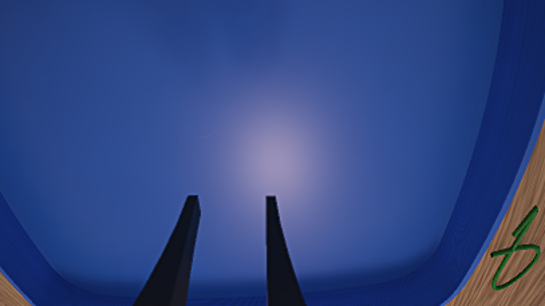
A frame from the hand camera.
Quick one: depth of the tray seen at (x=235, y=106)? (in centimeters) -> 14.0
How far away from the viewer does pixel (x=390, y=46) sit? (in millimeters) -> 127
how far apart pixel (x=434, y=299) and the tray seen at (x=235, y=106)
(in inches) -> 7.5
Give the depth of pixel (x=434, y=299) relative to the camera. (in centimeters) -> 19.3
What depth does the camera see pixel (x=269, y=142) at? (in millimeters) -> 152
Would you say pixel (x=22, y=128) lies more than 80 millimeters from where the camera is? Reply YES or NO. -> YES
